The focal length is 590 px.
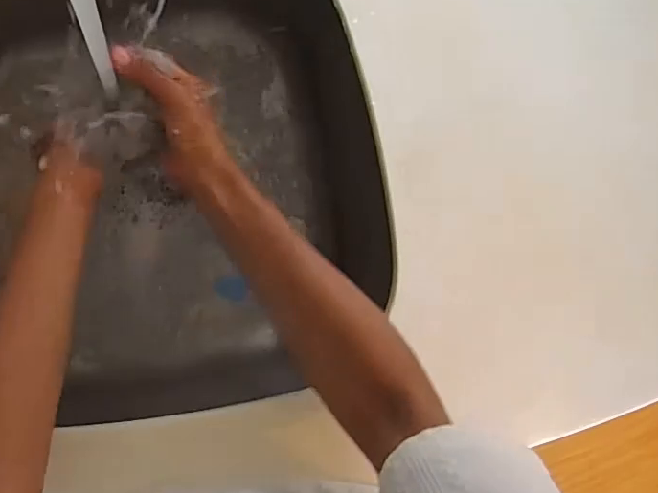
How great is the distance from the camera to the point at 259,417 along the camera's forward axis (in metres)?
0.429

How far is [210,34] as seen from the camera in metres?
0.625

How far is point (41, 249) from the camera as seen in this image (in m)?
0.373

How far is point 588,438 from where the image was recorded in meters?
1.264

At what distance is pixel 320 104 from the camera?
598 mm

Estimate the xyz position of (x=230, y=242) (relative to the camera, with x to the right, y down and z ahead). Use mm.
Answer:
(-71, -3, 421)

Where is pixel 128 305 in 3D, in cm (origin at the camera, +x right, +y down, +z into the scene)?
(-21.5, 6.4, 60.6)

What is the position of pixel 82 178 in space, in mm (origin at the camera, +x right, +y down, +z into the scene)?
(-187, -55, 424)

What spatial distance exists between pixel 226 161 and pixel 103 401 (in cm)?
35.8

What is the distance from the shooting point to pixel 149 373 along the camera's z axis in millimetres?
621

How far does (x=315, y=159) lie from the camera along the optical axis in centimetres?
61.9

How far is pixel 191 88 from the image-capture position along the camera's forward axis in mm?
433

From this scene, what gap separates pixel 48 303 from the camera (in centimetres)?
36.1
